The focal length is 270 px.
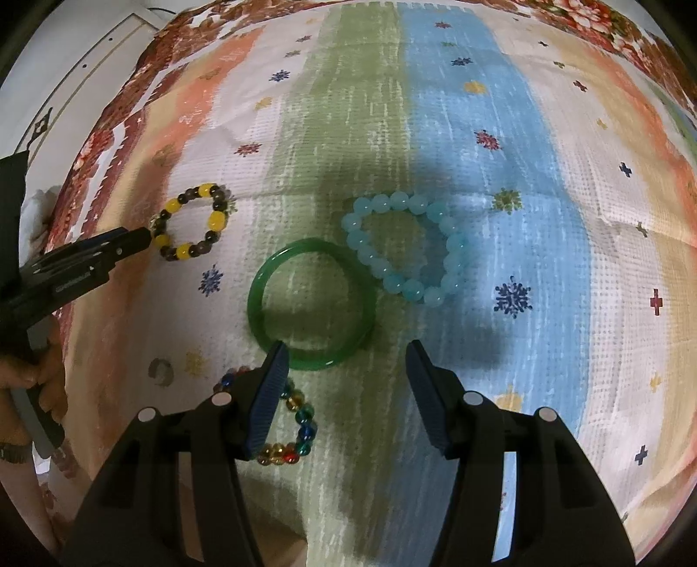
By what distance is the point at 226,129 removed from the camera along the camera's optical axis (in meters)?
0.214

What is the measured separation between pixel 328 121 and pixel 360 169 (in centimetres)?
6.1

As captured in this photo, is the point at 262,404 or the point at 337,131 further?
the point at 337,131

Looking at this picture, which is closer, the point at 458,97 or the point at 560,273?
the point at 560,273

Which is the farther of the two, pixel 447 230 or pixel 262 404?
pixel 447 230

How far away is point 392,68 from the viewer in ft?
0.635

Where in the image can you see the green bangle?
(312,303)

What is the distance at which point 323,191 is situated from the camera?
169 millimetres

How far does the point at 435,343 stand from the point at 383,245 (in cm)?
6.2

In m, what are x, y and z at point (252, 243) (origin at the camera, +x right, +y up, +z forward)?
(-0.064, 0.026, 0.171)

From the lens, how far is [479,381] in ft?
0.397

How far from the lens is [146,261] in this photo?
0.192 m

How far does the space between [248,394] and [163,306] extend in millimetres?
150

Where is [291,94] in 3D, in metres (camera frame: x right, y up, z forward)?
(-0.055, 0.181, 0.208)

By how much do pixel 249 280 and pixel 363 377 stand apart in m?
0.092

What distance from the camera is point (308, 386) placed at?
140 mm

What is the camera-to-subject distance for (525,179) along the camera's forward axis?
14.1 cm

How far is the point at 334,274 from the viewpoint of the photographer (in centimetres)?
15.3
